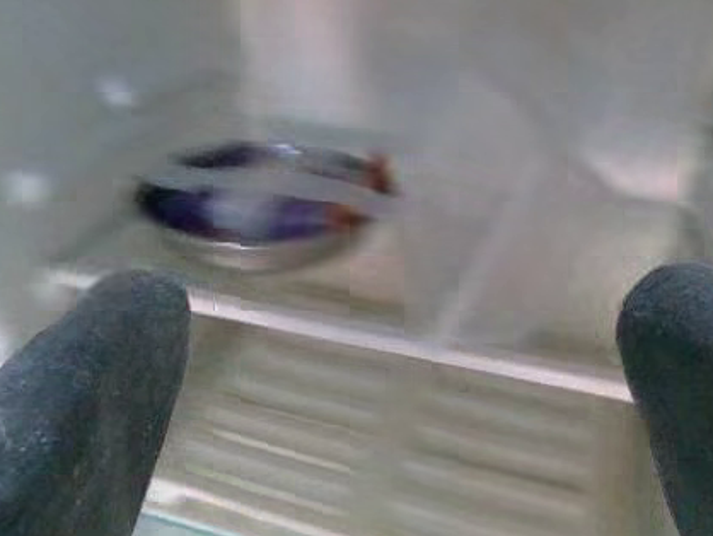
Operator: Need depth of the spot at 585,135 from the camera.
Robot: 17.6 in
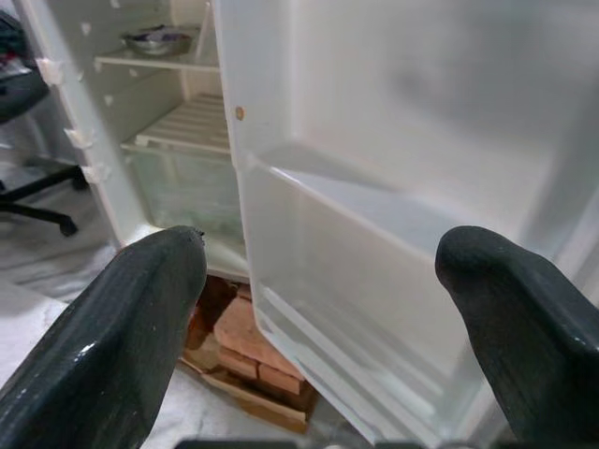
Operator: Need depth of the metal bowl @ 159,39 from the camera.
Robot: 25.7 in
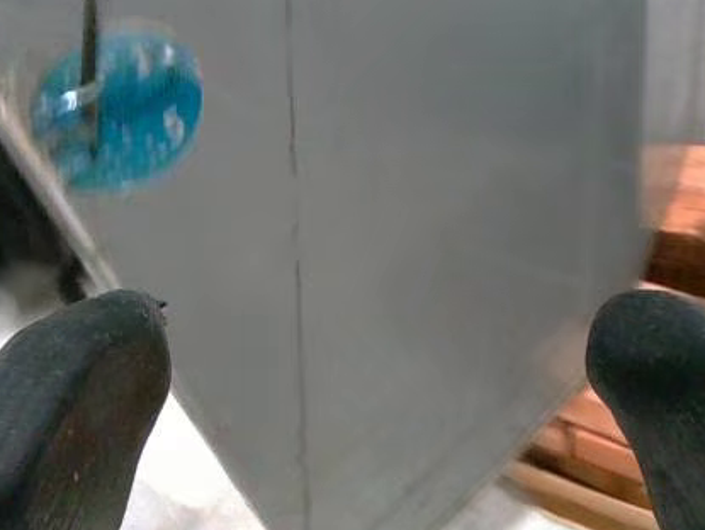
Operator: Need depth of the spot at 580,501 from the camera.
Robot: 31.1 in
